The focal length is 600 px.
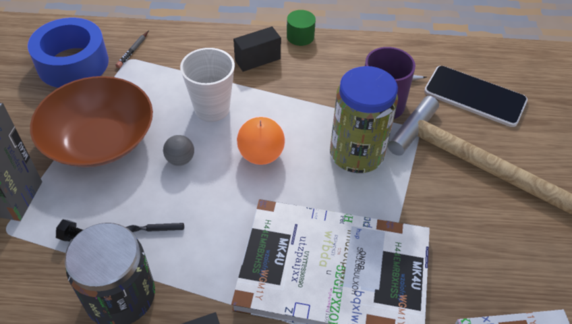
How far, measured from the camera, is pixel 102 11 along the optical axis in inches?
87.61

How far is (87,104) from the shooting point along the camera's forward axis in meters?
0.89

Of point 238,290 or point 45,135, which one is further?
point 45,135

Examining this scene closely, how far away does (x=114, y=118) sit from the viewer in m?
0.89

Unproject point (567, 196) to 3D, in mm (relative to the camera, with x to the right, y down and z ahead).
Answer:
(371, 45, 790)

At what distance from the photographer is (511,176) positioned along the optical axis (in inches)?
32.09

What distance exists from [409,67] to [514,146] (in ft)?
0.63

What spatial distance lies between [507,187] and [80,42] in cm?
69.7

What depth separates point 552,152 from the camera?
34.22 inches

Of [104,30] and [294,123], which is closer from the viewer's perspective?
[294,123]

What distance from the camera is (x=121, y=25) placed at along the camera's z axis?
3.364 feet

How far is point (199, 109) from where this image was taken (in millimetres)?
871

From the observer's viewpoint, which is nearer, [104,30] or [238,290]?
[238,290]

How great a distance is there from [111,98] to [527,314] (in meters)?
0.63

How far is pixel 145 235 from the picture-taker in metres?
0.77

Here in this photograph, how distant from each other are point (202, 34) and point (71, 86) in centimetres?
24.5

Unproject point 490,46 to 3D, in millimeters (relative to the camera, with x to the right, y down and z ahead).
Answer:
(344, -195, 1012)

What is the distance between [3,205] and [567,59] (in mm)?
886

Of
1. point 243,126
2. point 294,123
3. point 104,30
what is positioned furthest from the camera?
point 104,30

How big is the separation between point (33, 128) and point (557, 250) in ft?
2.34

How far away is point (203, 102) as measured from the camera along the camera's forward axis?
852mm

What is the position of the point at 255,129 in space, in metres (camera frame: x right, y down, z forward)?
(-0.041, -0.044, 0.805)

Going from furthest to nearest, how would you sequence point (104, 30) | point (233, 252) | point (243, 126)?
1. point (104, 30)
2. point (243, 126)
3. point (233, 252)
